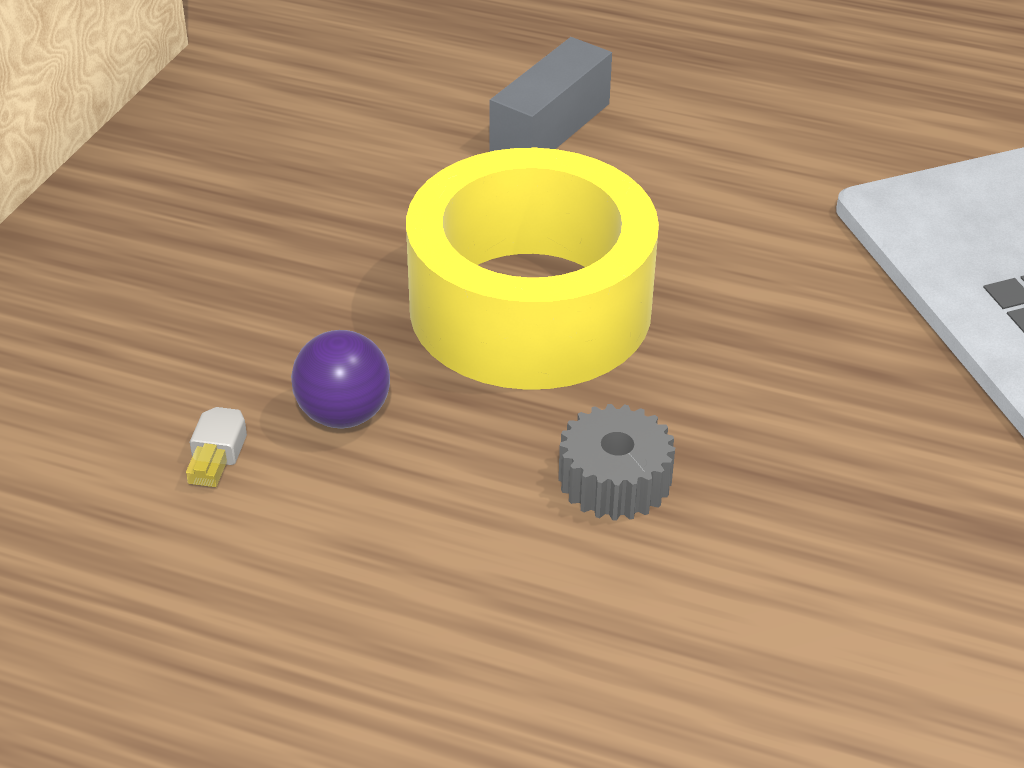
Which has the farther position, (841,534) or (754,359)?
(754,359)

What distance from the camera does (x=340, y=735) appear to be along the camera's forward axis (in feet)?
1.94

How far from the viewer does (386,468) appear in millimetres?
686

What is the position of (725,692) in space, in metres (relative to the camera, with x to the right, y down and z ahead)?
(0.075, 0.109, 0.607)

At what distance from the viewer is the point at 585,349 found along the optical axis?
2.337 feet

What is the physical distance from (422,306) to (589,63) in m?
0.19

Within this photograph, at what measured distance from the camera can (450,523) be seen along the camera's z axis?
0.67m

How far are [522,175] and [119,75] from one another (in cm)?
23.6

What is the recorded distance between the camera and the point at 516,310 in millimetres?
692

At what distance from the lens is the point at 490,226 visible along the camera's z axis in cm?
77.2

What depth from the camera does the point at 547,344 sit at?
2.310 feet

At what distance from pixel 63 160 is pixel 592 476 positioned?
339mm

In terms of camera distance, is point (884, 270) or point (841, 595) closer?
point (841, 595)

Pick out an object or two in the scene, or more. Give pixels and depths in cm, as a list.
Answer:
- block (552, 98): 82.5 cm
- gear (616, 461): 66.3 cm

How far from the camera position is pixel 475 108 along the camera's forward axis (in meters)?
0.88

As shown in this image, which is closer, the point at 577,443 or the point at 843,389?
the point at 577,443

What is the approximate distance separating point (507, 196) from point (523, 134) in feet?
0.23

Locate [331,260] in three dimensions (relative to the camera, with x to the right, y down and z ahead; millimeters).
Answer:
(-82, -56, 783)
